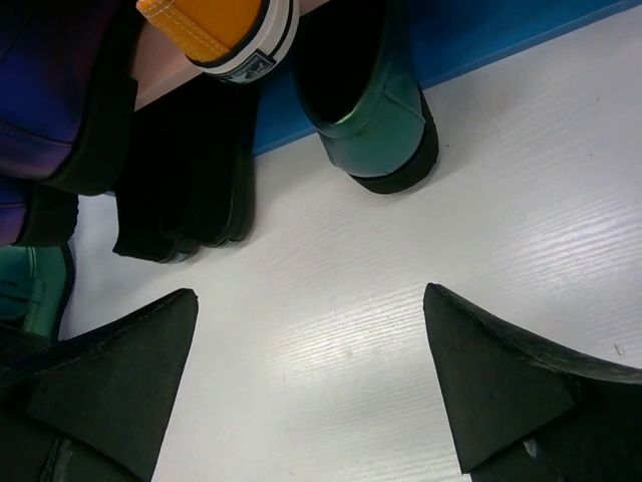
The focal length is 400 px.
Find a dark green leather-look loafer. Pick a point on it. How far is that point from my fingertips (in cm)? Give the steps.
Where the fingertips would meet: pixel (309, 295), depth ≈ 14.9 cm
Dark green leather-look loafer: pixel (359, 92), depth ≈ 22.5 cm
Ahead = object depth - fingertip depth = 22.5 - 14.9 = 7.6 cm
Right of the fingertips ≈ 2.6 cm
Down from the fingertips ≈ -10.5 cm
Straight-line distance = √(ahead² + right² + down²) = √(7.6² + 2.6² + (-10.5)²) = 13.2 cm
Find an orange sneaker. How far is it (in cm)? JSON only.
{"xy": [235, 39], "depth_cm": 19.2}
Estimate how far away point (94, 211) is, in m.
0.536
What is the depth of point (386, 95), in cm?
23.1
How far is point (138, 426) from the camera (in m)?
0.103
